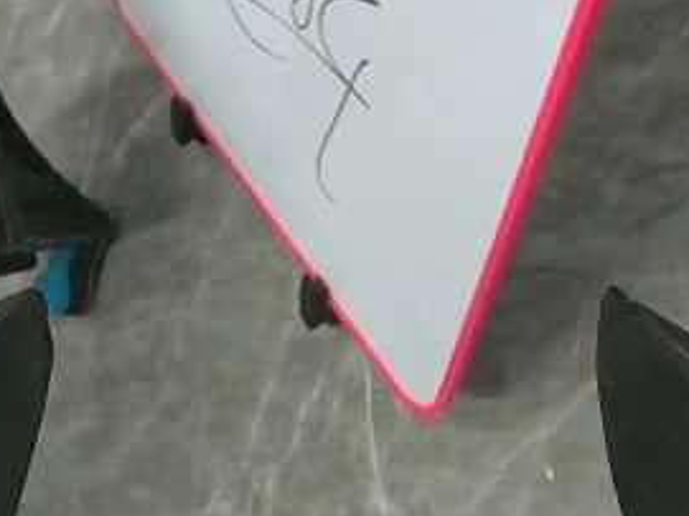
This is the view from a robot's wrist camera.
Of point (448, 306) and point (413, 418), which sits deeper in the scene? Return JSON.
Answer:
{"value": "point (413, 418)"}
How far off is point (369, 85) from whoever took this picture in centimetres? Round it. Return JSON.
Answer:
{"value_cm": 39}
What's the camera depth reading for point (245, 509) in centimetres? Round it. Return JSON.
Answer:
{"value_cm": 54}
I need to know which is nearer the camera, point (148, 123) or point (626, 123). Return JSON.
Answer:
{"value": "point (626, 123)"}
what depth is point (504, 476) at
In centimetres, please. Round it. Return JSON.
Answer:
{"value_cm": 46}
